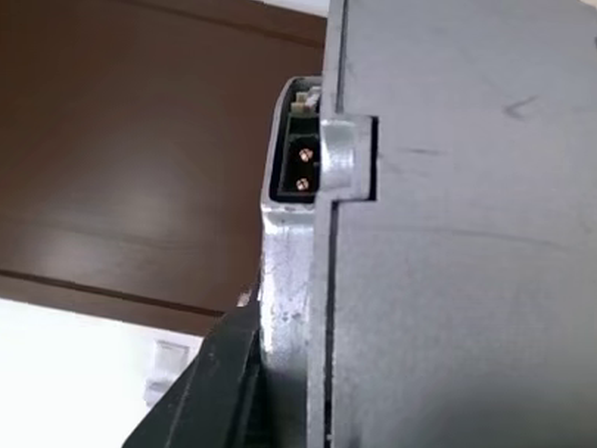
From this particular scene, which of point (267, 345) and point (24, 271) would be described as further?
point (24, 271)

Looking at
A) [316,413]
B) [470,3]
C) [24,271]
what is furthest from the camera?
[24,271]

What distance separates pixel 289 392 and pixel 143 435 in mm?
18

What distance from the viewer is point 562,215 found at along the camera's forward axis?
64mm

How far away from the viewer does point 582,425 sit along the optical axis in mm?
60

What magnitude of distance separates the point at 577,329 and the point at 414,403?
19mm

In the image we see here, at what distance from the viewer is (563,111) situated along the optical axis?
0.229ft

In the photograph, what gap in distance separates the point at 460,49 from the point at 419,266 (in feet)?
0.105

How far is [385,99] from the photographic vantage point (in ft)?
0.235

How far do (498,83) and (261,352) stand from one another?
4.5cm

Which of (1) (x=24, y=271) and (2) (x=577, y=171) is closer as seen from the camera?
(2) (x=577, y=171)

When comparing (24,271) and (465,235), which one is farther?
(24,271)

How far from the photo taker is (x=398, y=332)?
61mm

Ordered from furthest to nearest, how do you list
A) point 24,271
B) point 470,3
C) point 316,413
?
point 24,271 → point 470,3 → point 316,413

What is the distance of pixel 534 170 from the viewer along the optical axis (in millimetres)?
66

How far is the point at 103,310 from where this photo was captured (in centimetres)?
123.1

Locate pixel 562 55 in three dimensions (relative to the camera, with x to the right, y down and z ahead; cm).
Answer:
(3.5, -2.2, 7.5)

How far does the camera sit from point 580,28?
0.078 meters

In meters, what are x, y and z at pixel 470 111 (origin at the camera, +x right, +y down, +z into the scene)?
(0.021, -0.014, 0.070)

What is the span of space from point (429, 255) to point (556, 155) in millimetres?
20

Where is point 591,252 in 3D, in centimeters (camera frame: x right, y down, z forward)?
(3.3, 0.3, 6.2)

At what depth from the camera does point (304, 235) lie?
73 millimetres
